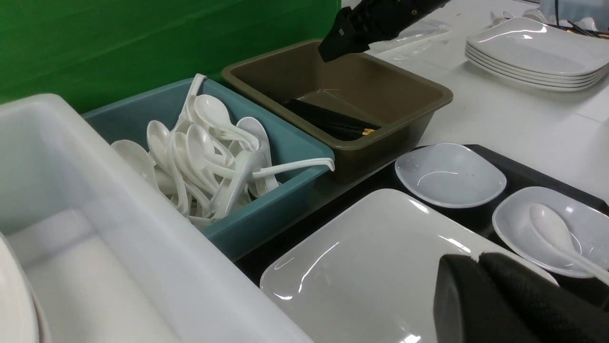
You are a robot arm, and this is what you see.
Question: the small white rounded-square dish located at (443, 172), width
A: 2.9 centimetres B: 1.3 centimetres C: 6.3 centimetres D: 13.7 centimetres
Answer: D

